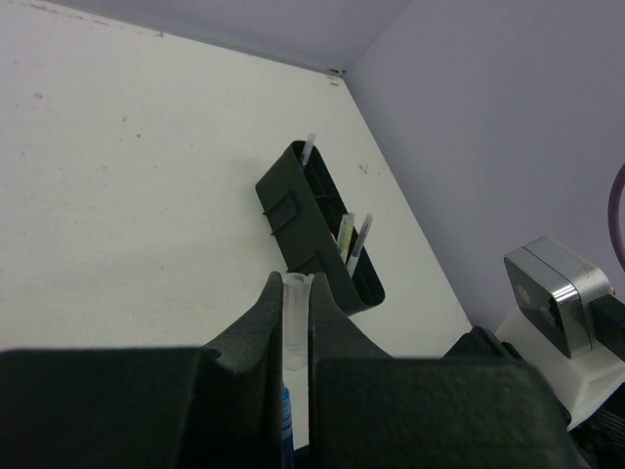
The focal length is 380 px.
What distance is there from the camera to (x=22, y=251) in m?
0.348

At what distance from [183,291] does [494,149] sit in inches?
24.71

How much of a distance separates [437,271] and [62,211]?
2.115ft

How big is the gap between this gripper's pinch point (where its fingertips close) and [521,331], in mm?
124

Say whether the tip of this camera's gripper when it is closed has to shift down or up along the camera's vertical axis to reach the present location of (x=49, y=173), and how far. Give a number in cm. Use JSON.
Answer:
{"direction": "up", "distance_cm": 9.1}

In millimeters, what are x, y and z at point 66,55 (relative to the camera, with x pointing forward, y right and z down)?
(471, -315, -228)

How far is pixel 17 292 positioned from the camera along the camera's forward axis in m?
0.331

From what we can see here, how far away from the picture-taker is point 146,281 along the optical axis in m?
0.405

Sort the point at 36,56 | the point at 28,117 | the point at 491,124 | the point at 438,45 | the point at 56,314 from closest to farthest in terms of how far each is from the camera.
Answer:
1. the point at 56,314
2. the point at 28,117
3. the point at 36,56
4. the point at 491,124
5. the point at 438,45

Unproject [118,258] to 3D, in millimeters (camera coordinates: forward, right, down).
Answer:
(398, -210, 22)

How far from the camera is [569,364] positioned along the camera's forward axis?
0.546ft

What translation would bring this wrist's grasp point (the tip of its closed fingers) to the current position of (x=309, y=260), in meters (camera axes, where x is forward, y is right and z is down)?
(0.349, -0.004, 0.005)

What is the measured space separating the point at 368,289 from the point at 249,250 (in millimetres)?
165

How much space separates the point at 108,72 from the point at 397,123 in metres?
0.596

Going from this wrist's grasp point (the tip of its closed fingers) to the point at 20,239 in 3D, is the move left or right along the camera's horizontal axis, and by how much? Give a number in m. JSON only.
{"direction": "left", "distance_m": 0.269}

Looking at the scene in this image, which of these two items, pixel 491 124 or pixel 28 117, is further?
pixel 491 124

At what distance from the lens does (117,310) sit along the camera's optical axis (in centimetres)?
37.5

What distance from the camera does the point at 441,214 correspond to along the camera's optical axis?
2.698ft

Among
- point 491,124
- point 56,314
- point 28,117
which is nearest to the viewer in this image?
point 56,314

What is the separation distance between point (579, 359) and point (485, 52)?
729mm

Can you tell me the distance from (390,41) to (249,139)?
479 millimetres

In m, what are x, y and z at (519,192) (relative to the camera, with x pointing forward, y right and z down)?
(0.712, 0.378, -0.084)

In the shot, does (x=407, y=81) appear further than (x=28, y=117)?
Yes

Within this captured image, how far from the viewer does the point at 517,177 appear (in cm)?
71.2

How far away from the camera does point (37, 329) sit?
32.8 centimetres

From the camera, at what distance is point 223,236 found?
492mm
